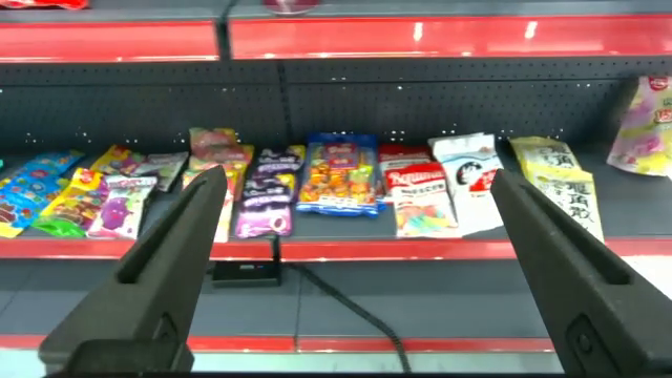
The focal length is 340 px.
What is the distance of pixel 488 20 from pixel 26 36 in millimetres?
507

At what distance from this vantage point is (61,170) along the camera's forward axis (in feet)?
2.636

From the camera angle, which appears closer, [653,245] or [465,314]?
[653,245]

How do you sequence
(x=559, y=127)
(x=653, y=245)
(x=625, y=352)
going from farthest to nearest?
(x=559, y=127) > (x=653, y=245) > (x=625, y=352)

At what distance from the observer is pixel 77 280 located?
3.407ft

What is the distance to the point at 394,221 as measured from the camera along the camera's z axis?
67.9cm

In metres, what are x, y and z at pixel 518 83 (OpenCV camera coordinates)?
(0.392, -0.242, 0.733)

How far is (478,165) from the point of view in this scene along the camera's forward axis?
2.362ft

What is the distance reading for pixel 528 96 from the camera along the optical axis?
2.483 feet

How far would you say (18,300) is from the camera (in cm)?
100.7

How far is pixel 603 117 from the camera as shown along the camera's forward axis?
0.796 m

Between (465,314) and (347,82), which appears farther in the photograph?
(465,314)

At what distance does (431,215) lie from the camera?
67.1cm

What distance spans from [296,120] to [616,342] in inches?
30.30

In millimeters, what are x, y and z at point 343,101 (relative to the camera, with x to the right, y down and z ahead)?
(19, -210, 764)

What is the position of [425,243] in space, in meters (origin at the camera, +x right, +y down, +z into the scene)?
(0.171, 0.089, 0.651)

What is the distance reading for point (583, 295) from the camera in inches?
3.14

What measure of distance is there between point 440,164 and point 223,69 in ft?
1.624

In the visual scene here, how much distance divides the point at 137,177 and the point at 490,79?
2.573 feet

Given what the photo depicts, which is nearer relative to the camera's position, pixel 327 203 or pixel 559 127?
pixel 327 203

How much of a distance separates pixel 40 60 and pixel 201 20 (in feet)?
0.667

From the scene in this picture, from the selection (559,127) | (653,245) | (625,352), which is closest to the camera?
(625,352)

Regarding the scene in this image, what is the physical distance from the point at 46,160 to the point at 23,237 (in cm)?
22.4
